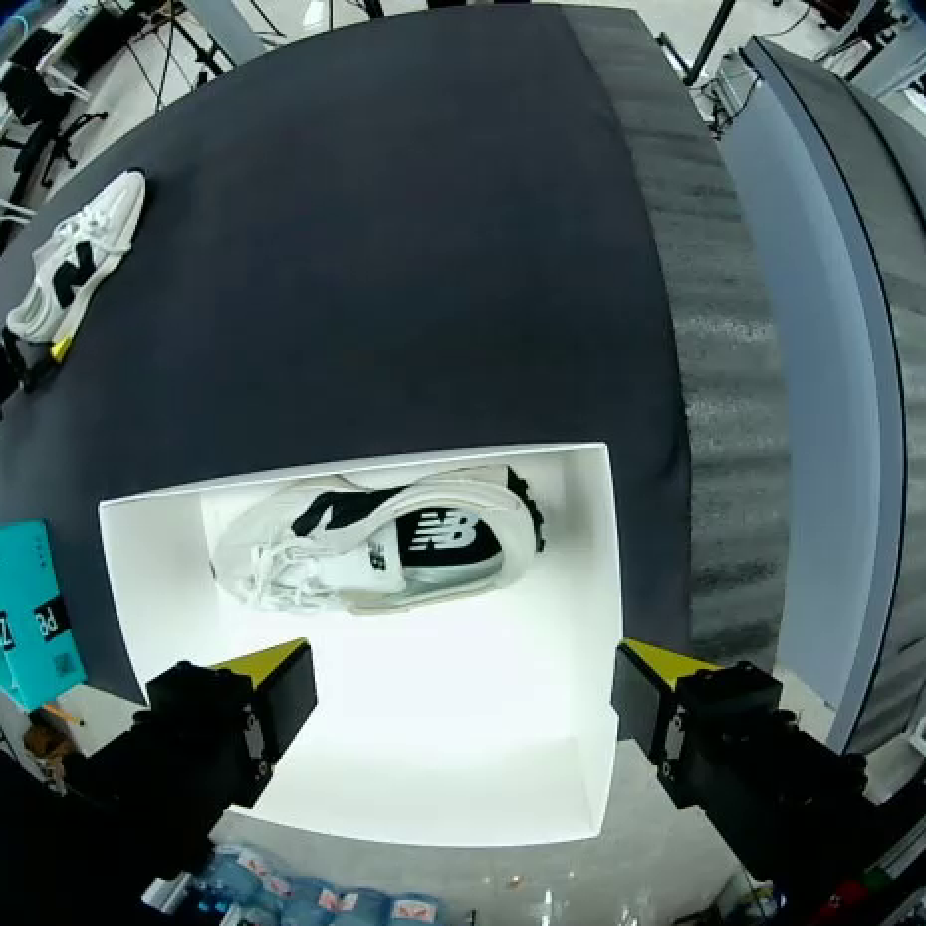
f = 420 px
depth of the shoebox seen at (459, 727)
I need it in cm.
Roughly 37.9 cm.

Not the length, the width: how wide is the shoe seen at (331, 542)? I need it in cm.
Roughly 8.7 cm.

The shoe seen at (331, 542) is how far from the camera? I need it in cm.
Roughly 29.2 cm.

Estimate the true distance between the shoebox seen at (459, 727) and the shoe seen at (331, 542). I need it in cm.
Roughly 24.0 cm.

